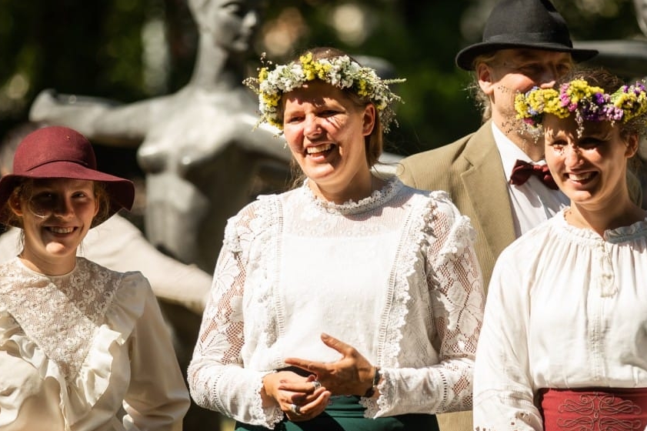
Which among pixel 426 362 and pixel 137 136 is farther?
pixel 137 136

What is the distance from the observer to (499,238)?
797cm

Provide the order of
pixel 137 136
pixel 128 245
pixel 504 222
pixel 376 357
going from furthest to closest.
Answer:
pixel 137 136 → pixel 128 245 → pixel 504 222 → pixel 376 357

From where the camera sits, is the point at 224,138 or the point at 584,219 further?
the point at 224,138

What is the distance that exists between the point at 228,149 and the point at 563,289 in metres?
5.52

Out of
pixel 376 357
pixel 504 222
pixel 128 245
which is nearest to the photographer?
pixel 376 357

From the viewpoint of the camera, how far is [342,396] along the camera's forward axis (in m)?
6.61

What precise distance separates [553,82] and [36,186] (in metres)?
1.50

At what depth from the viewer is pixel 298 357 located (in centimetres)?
655

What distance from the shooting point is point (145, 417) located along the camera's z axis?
7.61m

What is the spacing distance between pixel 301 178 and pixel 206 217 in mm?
4557

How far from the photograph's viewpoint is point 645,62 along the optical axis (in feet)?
39.2

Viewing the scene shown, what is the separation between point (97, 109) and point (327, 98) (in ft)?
19.7

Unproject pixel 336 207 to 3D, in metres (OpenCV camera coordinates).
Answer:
(0.04, -0.02, 6.87)

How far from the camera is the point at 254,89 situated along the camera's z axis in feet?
23.9

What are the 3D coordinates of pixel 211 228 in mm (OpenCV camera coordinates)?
(-541, 61, 12059)

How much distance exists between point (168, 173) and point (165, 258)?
5.32 feet

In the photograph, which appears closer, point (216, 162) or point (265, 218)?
point (265, 218)

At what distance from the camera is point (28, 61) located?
27.6 metres

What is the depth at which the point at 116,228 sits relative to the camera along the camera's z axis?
10557 millimetres

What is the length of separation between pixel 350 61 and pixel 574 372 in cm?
113

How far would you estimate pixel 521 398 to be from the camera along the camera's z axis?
21.2 ft

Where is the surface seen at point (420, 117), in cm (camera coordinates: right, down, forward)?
(115, -116, 2959)
